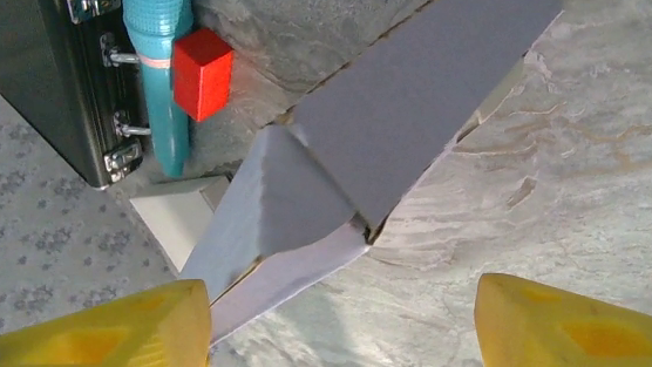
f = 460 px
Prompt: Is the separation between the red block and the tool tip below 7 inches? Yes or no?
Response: no

